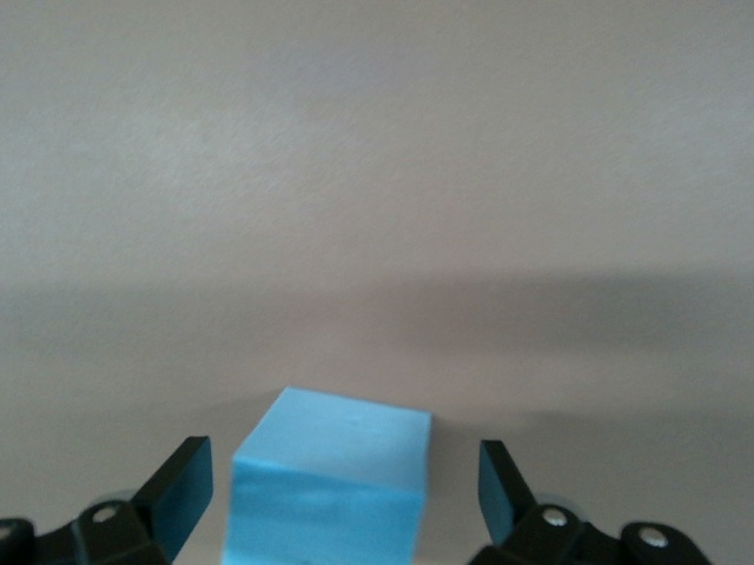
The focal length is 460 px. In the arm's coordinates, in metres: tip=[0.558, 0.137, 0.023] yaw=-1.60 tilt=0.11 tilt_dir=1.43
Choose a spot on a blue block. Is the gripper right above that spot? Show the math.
Blue block: at (330, 483)
Going straight down, the gripper lands at: (349, 450)
Error right in the picture ≈ -0.002 m
Error up in the picture ≈ 0.003 m
Picture right, in the arm's axes = (cos(yaw), sin(yaw)) = (cos(-1.60), sin(-1.60)) = (-0.029, -1.000)
Picture up, in the arm's axes = (-sin(yaw), cos(yaw)) = (1.000, -0.029)
Move = error right · picture right + error up · picture up = -0.002 · (-0.029, -1.000) + 0.003 · (1.000, -0.029) = (0.003, 0.002) m
Goal = tip + move = (0.558, 0.137) + (0.003, 0.002) = (0.561, 0.139) m
Length of the move = √(0.003² + 0.002²) = 0.004 m
Lined up (within 0.02 m)? 0.004 < 0.02, so yes
